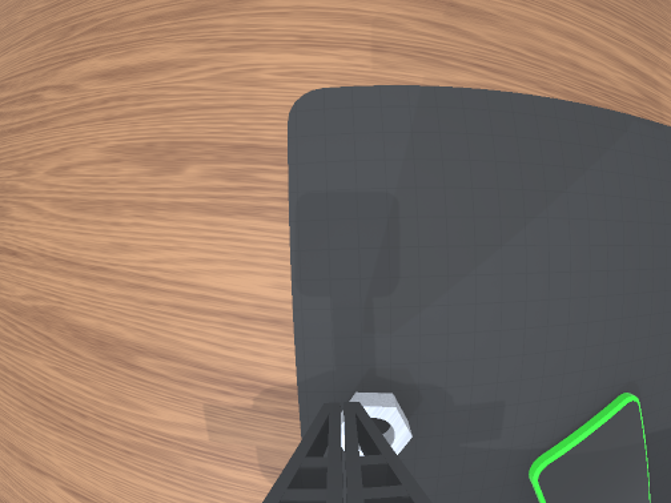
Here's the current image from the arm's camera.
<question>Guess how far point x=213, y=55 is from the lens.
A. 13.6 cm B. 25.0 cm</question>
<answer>A. 13.6 cm</answer>
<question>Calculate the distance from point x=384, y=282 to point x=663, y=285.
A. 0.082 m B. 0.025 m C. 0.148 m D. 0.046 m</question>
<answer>C. 0.148 m</answer>
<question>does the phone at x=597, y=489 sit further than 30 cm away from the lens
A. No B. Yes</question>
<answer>A. No</answer>
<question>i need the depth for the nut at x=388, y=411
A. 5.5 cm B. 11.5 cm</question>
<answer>B. 11.5 cm</answer>
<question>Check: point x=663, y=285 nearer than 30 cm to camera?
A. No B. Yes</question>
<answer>B. Yes</answer>
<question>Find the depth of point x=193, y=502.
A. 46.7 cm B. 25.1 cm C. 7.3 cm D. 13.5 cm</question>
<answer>D. 13.5 cm</answer>
